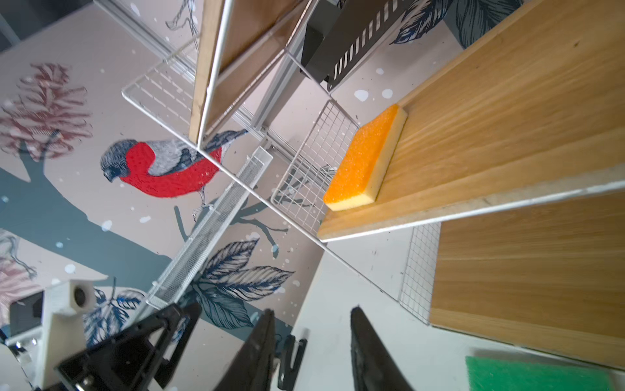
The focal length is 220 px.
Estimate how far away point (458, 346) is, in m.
0.303
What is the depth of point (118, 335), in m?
0.182
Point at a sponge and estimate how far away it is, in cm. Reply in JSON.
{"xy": [356, 182], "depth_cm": 21.5}
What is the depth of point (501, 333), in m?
0.265
